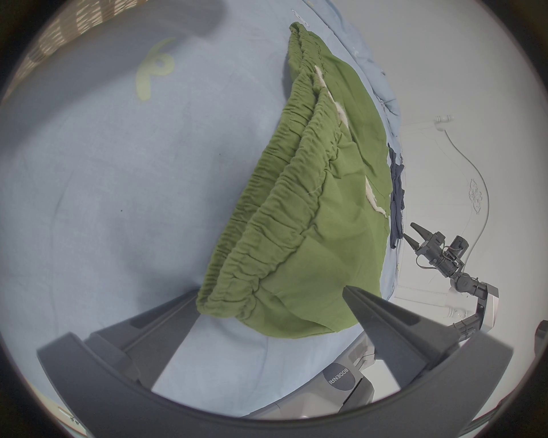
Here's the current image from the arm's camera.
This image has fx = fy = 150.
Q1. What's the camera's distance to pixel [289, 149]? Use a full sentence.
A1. Along the camera's viewing axis, pixel [289, 149] is 82 mm out.

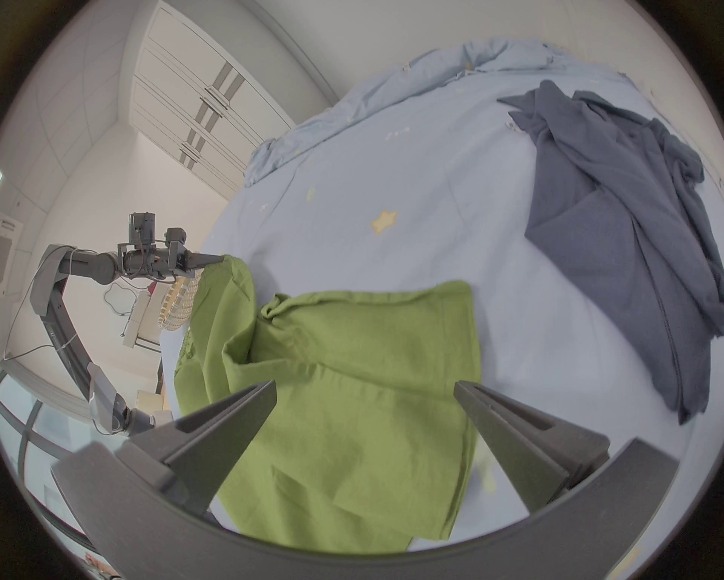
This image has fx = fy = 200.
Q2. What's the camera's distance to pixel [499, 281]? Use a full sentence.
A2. Along the camera's viewing axis, pixel [499, 281] is 124 mm out.

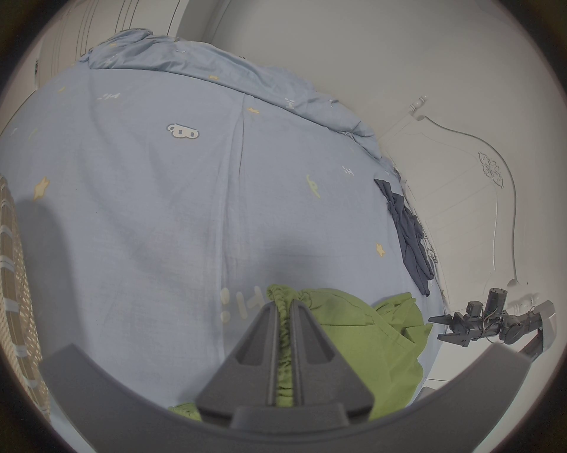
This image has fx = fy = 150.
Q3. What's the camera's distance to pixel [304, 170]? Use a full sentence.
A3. Along the camera's viewing axis, pixel [304, 170] is 294 mm out.

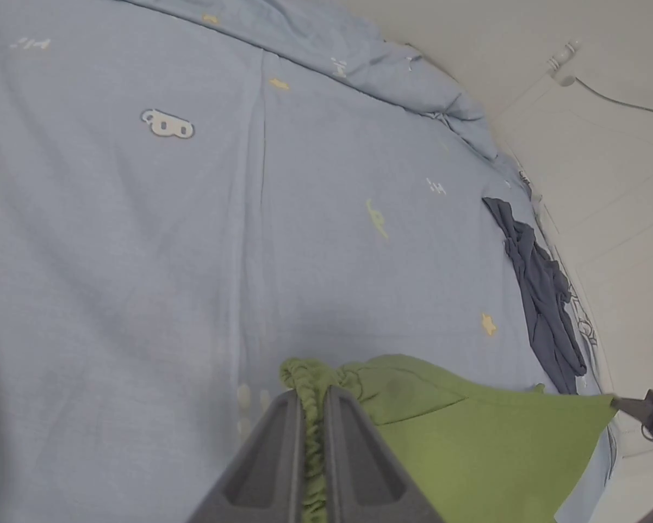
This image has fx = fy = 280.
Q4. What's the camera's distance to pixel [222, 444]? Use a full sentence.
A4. Along the camera's viewing axis, pixel [222, 444] is 146 mm out.

